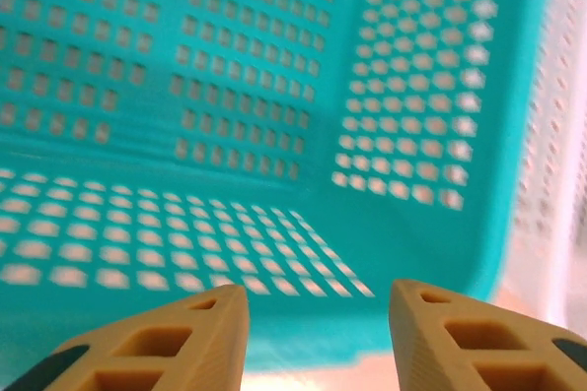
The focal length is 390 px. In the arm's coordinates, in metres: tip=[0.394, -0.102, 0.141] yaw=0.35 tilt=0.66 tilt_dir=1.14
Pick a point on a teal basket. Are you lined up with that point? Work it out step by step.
Teal basket: at (279, 110)
Going straight down, the gripper lands at: (247, 252)
Offset right in the picture: about 0.041 m
Offset up in the picture: about 0.060 m
Picture right, in the arm's axes = (cos(yaw), sin(yaw)) = (cos(0.35), sin(0.35)) = (0.939, 0.343)
Picture up, in the arm's axes = (-sin(yaw), cos(yaw)) = (-0.343, 0.939)
Move = offset right * picture right + offset up * picture up = 0.041 * (0.939, 0.343) + 0.060 * (-0.343, 0.939) = (0.018, 0.070) m
Target = tip + move = (0.394, -0.102) + (0.018, 0.070) = (0.412, -0.032) m
Distance to move = sqrt(0.018^2 + 0.070^2) = 0.072 m
Lined up (within 0.02 m)? 0.072 >= 0.02, so no
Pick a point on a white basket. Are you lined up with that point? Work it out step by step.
White basket: at (575, 97)
Going straight down, the gripper lands at: (247, 252)
Offset right in the picture: about 0.320 m
Offset up in the picture: about 0.086 m
Picture right, in the arm's axes = (cos(yaw), sin(yaw)) = (cos(0.35), sin(0.35)) = (0.939, 0.343)
Picture up, in the arm's axes = (-sin(yaw), cos(yaw)) = (-0.343, 0.939)
Move = offset right * picture right + offset up * picture up = 0.320 * (0.939, 0.343) + 0.086 * (-0.343, 0.939) = (0.271, 0.191) m
Target = tip + move = (0.394, -0.102) + (0.271, 0.191) = (0.665, 0.089) m
Distance to move = sqrt(0.271^2 + 0.191^2) = 0.332 m
Lined up (within 0.02 m)? 0.332 >= 0.02, so no
